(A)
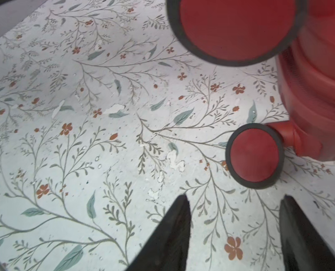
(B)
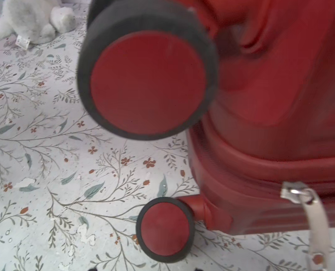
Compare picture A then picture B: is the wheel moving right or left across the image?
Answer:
Left.
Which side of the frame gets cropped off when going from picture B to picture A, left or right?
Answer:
Right.
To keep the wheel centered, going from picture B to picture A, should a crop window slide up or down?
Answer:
Up.
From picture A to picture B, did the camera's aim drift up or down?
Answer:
Up.
